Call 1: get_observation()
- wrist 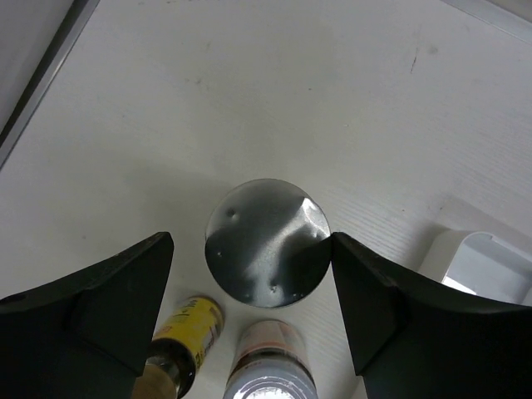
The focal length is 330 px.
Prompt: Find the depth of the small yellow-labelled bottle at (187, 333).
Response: ~8.0 inches

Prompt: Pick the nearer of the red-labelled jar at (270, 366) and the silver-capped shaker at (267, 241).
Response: the silver-capped shaker

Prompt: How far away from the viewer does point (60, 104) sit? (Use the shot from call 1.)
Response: ~11.9 inches

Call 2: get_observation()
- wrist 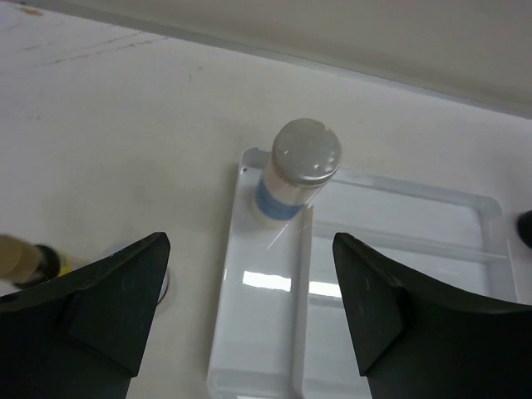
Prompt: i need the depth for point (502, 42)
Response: ~17.8 inches

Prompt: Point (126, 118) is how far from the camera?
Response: ~16.4 inches

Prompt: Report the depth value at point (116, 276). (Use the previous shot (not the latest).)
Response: ~3.6 inches

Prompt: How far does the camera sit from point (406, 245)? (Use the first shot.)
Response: ~11.3 inches

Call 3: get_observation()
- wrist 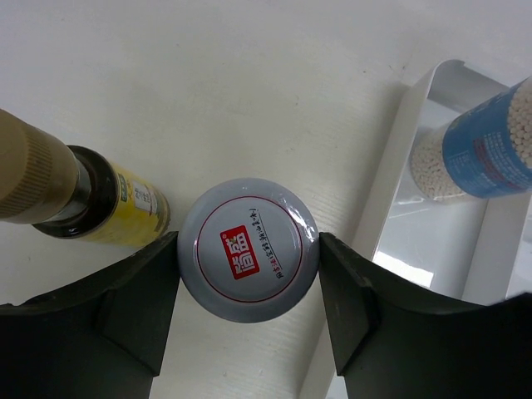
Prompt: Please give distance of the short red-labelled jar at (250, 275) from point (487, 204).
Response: ~8.7 inches

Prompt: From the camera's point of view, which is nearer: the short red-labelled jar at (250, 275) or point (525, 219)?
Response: the short red-labelled jar at (250, 275)

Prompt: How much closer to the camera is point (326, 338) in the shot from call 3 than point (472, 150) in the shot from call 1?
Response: 3.0 inches

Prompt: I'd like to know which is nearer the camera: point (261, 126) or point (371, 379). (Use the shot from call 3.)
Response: point (371, 379)

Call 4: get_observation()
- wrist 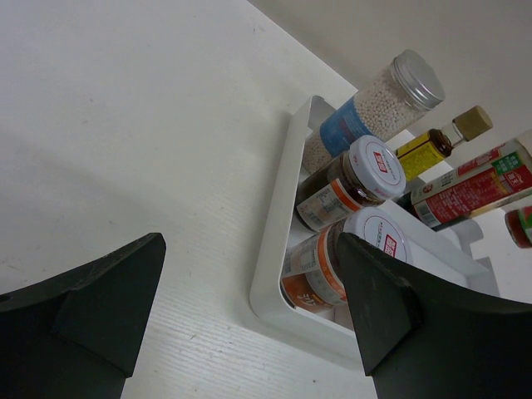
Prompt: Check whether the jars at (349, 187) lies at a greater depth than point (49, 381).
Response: yes

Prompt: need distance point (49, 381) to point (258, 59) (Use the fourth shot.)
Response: ~17.2 inches

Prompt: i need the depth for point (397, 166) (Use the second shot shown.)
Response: ~18.3 inches

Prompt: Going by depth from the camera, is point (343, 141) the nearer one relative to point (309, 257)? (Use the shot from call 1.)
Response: no

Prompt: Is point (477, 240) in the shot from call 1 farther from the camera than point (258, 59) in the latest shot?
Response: no

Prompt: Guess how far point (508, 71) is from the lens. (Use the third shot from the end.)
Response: ~19.6 inches

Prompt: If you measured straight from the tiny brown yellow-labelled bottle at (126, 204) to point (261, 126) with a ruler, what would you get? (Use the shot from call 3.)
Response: ~5.2 inches

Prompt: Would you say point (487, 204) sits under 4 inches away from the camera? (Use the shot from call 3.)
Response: no

